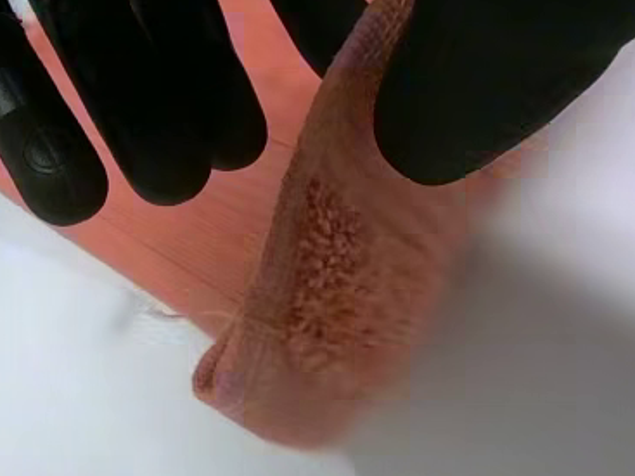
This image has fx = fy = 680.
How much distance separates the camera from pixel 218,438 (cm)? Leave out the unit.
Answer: 25.5
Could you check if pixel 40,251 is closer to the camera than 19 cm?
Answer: no
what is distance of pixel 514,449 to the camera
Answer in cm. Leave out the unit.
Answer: 21.2
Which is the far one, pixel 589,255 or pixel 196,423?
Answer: pixel 196,423
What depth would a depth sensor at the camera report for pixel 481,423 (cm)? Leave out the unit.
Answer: 21.7
